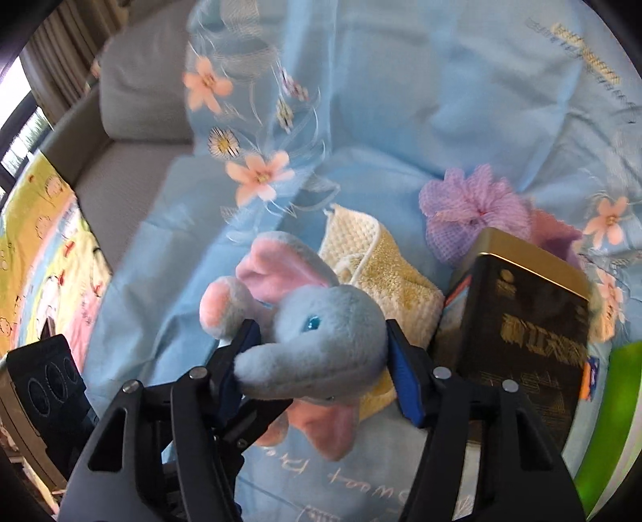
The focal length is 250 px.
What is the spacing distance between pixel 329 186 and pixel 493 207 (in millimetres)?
190

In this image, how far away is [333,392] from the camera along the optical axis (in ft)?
0.285

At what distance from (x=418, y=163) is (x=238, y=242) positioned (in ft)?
0.780

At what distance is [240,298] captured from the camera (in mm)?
110

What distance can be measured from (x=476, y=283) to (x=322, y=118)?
0.265 meters

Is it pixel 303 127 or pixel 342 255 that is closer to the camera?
pixel 342 255

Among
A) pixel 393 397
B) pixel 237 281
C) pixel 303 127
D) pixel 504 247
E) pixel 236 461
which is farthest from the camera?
pixel 303 127

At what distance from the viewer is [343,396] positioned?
9.3cm

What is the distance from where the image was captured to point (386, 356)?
99 millimetres

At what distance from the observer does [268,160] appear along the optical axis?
0.350 meters

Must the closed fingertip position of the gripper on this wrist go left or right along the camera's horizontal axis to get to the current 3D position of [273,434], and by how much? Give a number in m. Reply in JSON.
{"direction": "left", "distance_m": 0.025}

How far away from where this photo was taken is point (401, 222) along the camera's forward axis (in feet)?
0.840

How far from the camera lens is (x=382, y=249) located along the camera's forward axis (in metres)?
0.200

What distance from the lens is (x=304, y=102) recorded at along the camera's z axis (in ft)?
0.884

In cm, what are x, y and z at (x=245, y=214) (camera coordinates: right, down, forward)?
(-10.0, -6.2, 30.5)

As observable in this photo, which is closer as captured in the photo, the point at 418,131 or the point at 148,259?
the point at 418,131

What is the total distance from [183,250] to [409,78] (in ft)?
1.098

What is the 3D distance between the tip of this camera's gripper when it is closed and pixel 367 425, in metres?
0.114

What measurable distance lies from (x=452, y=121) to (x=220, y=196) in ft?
1.019

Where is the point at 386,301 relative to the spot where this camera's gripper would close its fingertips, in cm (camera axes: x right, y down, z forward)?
(4.9, -0.6, 5.8)

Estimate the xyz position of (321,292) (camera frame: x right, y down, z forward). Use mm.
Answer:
(0, 13, 107)

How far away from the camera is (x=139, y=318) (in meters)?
0.238

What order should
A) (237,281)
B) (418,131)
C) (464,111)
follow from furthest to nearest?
1. (418,131)
2. (464,111)
3. (237,281)

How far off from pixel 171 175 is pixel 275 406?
1.130 feet

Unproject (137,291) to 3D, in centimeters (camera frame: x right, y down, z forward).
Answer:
(-23.7, 3.7, 25.0)

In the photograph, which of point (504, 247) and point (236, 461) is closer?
point (236, 461)

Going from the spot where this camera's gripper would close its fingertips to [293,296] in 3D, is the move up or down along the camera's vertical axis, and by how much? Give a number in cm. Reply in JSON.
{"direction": "up", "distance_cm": 2.1}
